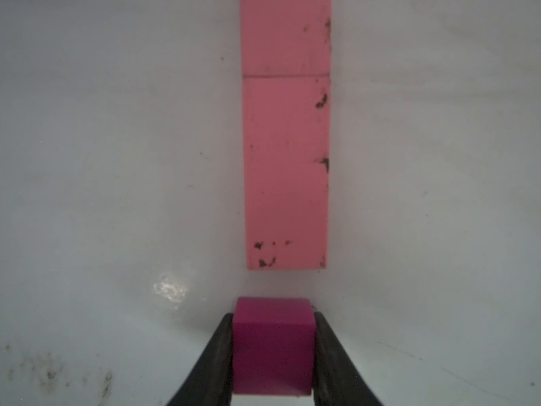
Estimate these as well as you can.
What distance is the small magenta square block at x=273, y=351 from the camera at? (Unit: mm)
82 mm

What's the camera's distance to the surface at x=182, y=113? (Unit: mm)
86 mm

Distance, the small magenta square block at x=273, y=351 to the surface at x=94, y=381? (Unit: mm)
85 mm

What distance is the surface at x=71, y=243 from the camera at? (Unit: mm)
94 mm

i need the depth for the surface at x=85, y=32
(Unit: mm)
82 mm

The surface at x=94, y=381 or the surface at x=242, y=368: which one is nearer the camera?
the surface at x=242, y=368

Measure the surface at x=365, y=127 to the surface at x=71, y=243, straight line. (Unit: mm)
124 mm

